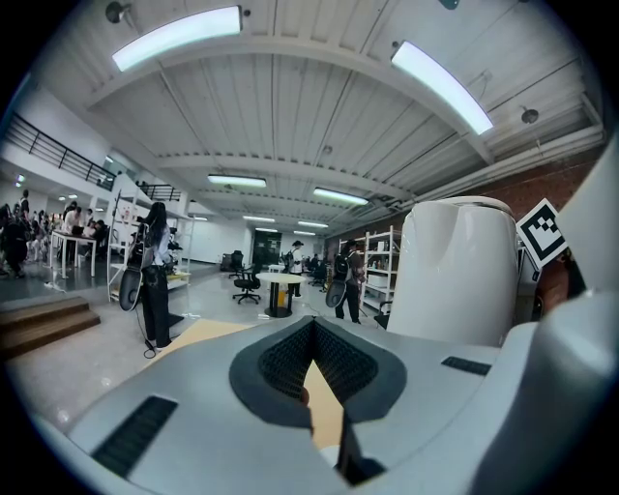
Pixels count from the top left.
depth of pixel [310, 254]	20 feet
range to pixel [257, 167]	8 feet
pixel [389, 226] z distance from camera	13 feet
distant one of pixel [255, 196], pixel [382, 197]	pixel [255, 196]
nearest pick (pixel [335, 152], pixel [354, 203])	pixel [335, 152]
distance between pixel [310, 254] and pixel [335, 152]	14 feet
